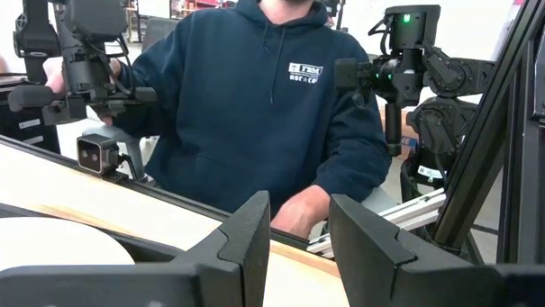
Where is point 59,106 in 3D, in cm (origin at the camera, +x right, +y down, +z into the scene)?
(-29.8, -6.6, 40.6)

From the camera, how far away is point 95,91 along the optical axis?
403mm

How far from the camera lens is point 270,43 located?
0.595 m

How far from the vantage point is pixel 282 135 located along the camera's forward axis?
0.621 metres

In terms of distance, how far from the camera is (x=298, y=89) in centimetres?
61.1

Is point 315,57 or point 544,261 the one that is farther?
point 315,57

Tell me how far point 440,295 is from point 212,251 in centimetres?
4.3

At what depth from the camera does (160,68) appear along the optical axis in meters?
0.631

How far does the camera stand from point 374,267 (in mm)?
68

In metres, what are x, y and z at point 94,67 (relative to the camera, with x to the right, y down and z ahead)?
(-0.245, -0.118, 0.398)

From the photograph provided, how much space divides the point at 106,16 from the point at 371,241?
16.75 inches

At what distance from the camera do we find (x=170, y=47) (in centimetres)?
63.3

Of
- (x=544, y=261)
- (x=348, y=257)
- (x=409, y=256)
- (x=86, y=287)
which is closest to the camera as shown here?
(x=86, y=287)

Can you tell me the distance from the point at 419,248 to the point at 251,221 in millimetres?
41

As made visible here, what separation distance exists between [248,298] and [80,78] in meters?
0.436

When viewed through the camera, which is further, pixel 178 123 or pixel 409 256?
pixel 178 123

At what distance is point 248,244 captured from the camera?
0.066 m

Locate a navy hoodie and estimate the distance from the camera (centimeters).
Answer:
(271,88), 59.9 centimeters
